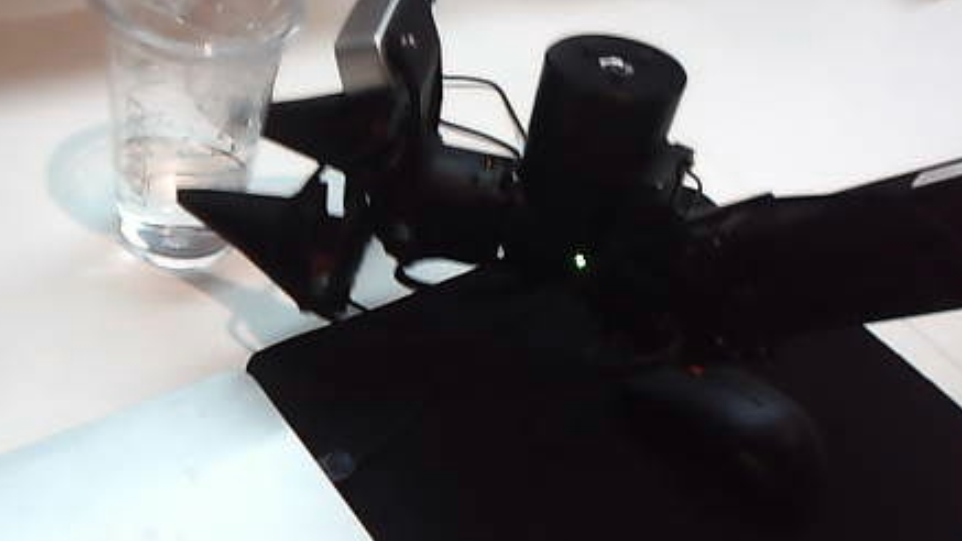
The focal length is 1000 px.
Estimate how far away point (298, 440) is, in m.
0.454
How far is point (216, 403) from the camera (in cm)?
45.9
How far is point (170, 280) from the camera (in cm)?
53.1
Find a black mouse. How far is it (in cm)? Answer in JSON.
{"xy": [716, 414], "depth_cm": 50.6}
